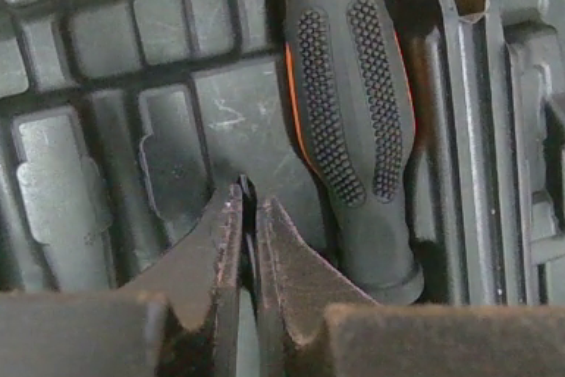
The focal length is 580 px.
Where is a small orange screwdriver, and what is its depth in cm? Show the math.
Position in the image: (348, 81)
Edges: (298, 138), (413, 122)
Span in the image = √((413 − 298)² + (138 − 122)²) = 116 px
Real span ≈ 2.9 cm
Distance from the camera = focal length × real span ÷ span in the image = 580 × 2.9 ÷ 116 = 14.5 cm
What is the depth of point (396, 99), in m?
0.14
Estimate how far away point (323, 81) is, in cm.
13.3
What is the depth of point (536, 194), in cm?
16.6
